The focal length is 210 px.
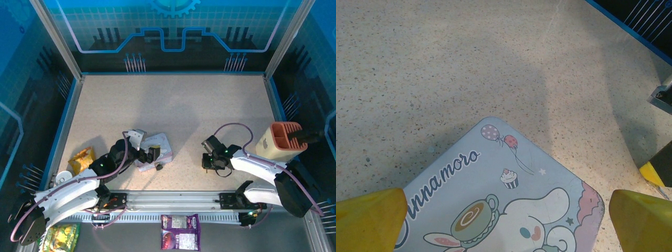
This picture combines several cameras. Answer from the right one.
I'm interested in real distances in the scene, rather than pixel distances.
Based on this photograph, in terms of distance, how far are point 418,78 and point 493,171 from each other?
0.678 feet

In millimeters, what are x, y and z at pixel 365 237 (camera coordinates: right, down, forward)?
(-47, 38, 69)

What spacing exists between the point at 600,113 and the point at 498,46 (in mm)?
225

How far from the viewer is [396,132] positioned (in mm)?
238

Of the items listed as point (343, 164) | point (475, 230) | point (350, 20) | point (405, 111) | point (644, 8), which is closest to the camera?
point (475, 230)

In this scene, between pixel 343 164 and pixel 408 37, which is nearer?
pixel 343 164

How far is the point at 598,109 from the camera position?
357 millimetres

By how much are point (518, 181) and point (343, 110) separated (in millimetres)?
224

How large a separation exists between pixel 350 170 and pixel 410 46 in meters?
0.215

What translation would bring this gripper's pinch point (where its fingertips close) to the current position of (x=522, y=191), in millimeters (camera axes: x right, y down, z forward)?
(13, 16, 63)

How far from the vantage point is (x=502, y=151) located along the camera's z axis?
171mm

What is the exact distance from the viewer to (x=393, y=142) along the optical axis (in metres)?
0.231

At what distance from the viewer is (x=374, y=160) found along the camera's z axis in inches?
8.43

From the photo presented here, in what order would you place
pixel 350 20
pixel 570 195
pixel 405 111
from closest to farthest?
pixel 570 195 → pixel 405 111 → pixel 350 20

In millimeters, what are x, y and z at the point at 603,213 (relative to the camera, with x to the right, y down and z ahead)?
(79, 70, 160)

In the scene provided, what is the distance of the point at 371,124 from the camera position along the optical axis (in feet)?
0.778

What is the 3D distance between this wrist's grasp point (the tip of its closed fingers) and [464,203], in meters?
0.058

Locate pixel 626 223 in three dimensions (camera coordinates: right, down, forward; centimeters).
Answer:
(4.9, 3.9, 8.1)

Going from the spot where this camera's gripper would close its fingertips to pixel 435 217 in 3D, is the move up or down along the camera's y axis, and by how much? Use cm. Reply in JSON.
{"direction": "down", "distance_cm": 2.5}

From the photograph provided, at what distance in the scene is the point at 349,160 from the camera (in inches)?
8.18

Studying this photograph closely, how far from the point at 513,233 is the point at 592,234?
0.060 metres

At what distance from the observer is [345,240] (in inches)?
2.42

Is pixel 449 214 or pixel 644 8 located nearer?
pixel 449 214

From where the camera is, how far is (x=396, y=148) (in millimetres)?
228

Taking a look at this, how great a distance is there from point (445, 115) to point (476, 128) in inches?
4.22

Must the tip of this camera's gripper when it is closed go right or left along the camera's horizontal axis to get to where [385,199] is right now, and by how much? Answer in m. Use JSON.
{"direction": "left", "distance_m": 0.048}

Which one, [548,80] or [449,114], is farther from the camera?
[548,80]
